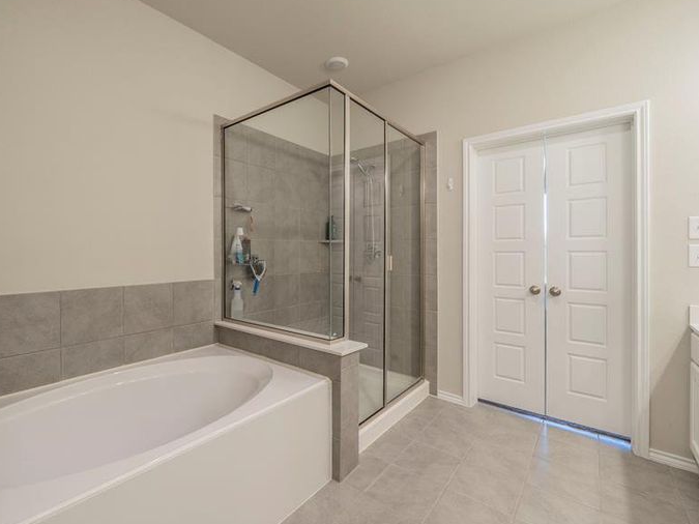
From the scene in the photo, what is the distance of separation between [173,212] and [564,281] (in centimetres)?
256

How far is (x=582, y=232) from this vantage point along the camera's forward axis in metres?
2.28

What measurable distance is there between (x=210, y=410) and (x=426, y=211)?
6.79ft

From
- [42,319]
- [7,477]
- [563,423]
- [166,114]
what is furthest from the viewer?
[563,423]

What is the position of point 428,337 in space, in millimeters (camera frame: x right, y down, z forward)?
(601, 597, 2727)

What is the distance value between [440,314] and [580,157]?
4.52 ft

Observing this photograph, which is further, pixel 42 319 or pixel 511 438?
pixel 511 438

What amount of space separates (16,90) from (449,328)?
2.89 metres

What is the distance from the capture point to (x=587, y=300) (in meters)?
2.28

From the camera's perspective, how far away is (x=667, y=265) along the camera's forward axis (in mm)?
1963

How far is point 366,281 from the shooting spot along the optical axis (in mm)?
2225

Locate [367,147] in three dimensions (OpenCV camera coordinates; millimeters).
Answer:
(96, -748, 2193)

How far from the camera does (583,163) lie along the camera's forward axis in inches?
89.8

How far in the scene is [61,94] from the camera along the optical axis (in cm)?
149

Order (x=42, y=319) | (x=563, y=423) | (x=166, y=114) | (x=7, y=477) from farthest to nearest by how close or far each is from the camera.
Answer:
(x=563, y=423)
(x=166, y=114)
(x=42, y=319)
(x=7, y=477)

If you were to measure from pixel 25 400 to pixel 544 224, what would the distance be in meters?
3.02

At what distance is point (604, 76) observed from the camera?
83.0 inches

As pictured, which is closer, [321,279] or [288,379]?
[288,379]

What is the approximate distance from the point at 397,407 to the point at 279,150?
6.65ft

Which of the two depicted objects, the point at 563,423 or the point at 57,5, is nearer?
the point at 57,5

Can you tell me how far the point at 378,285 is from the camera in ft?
7.66

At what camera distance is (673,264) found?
1.95 meters

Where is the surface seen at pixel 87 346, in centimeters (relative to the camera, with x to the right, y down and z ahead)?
(-135, 43, 158)
